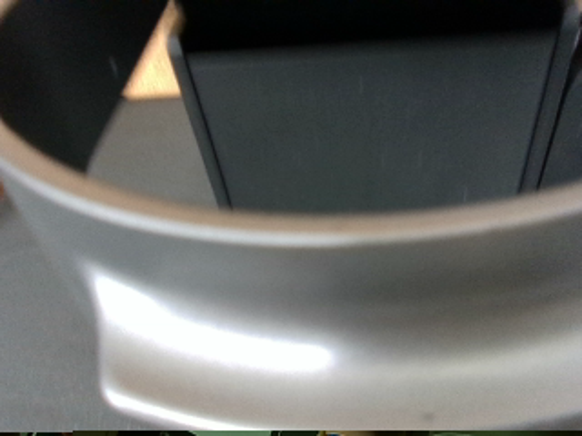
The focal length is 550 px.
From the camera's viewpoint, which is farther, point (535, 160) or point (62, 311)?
point (62, 311)

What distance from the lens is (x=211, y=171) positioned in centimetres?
20.8

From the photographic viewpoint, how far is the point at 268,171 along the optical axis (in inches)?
8.17

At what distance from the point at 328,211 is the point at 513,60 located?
8.7 centimetres

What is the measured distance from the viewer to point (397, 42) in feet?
0.550

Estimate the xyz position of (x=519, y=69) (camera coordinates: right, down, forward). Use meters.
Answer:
(0.066, -0.045, 0.170)

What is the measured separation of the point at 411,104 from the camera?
0.181 m

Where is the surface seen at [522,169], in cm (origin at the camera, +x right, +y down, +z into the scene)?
(7.8, -1.7, 19.7)

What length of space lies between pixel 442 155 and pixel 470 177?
0.58 inches

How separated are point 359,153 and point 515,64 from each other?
57 mm

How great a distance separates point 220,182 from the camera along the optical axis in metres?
0.212

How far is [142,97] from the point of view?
0.564 m

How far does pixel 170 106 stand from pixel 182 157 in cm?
8.5

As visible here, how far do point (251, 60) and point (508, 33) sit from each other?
7.7 centimetres

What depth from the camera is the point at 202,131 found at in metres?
0.195

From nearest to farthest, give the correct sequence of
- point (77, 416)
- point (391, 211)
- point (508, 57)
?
point (508, 57) → point (391, 211) → point (77, 416)

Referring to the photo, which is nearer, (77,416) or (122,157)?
(77,416)

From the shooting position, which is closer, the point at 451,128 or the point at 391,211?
the point at 451,128

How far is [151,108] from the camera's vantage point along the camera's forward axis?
556 mm

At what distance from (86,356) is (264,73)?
0.874 feet

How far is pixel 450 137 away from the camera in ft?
0.619

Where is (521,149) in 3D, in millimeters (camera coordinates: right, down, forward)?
(75, -23, 190)

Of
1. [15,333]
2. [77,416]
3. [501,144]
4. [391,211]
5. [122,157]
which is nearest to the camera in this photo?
[501,144]
